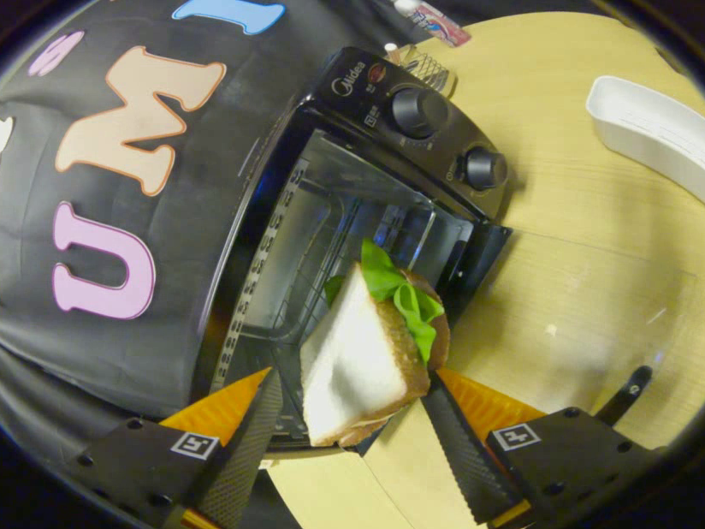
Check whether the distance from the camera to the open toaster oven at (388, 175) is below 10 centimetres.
No
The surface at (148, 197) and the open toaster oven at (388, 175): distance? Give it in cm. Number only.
53.5
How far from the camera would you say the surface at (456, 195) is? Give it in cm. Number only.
17.4
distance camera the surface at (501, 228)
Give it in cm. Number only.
19.1
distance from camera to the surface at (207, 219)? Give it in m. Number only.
0.528
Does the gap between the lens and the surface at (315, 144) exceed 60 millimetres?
Yes
